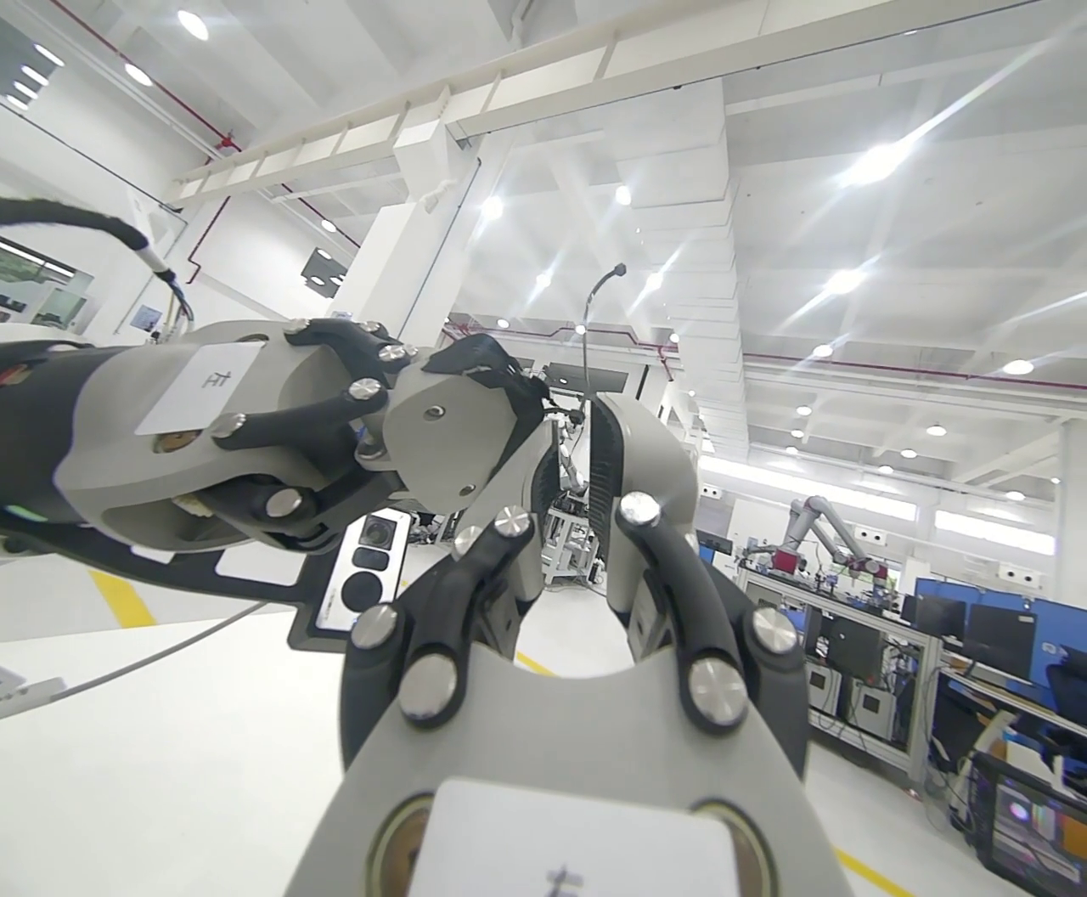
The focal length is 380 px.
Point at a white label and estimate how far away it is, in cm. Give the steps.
Location: (492, 839)
Edges: (424, 837), (730, 837)
Span in pixels = 730 − 424 = 306 px
True span ≈ 3.6 cm
Depth = focal length × true span ÷ span in pixels = 380 × 3.6 ÷ 306 = 4.5 cm
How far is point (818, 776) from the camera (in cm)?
183.6
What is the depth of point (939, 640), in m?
2.03
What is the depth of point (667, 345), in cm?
541.7
